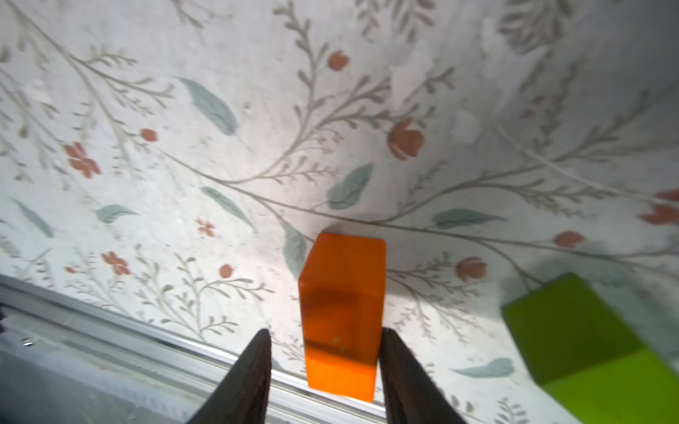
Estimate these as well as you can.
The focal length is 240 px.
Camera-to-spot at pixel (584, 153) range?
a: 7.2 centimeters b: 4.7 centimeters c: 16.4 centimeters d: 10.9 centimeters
a
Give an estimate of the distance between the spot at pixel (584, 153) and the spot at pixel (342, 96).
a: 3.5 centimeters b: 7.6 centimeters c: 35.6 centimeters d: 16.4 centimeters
b
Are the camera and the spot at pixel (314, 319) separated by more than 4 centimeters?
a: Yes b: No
a
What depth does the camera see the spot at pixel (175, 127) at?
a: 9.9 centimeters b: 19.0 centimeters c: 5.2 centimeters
a
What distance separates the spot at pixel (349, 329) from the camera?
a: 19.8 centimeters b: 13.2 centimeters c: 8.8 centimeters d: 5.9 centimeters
c
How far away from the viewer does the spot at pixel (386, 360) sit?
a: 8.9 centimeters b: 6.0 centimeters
a
